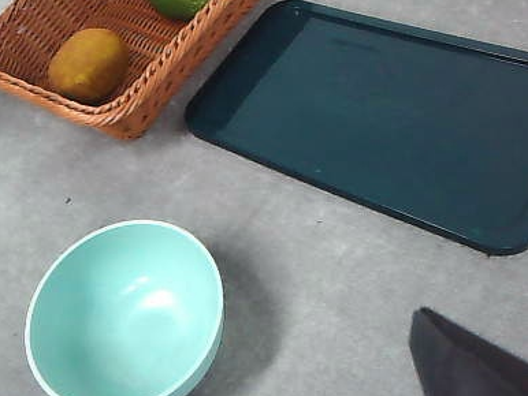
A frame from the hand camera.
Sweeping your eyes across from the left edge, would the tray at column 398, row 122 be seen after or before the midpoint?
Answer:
After
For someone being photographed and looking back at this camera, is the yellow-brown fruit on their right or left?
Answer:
Right
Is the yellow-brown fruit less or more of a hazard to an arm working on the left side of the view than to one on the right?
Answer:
More
